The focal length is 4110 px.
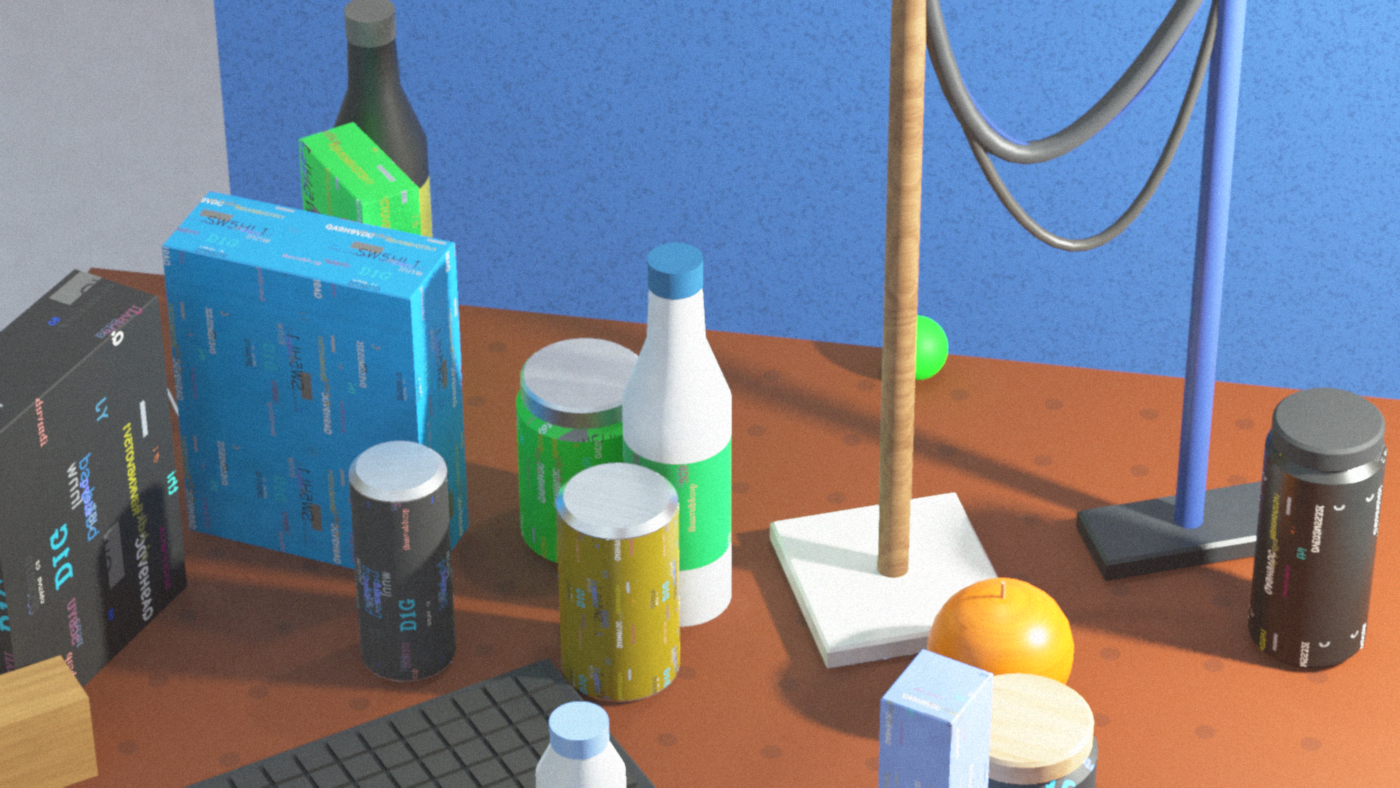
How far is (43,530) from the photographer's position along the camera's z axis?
2.200 m

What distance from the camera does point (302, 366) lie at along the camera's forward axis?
7.527 ft

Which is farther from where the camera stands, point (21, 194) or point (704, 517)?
point (21, 194)

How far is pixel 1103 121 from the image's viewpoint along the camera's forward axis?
7.190ft

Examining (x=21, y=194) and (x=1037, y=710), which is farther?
(x=21, y=194)

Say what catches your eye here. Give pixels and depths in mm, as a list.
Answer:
- jar [1040, 735]: 2085 mm

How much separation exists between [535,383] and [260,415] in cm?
15.7

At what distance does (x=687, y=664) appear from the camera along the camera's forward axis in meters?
2.298

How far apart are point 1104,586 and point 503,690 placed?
0.357 meters

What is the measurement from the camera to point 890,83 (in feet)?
7.053

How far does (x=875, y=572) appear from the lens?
2340mm

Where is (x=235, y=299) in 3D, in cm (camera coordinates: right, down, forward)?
(-25.8, -5.2, 228.4)

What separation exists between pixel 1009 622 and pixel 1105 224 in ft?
2.267

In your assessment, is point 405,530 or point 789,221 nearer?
point 405,530

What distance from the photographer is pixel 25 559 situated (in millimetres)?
2193

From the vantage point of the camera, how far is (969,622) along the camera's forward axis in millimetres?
2220

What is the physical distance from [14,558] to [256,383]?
0.198 m

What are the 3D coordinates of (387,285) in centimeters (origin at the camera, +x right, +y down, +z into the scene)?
(-17.1, -5.9, 224.8)
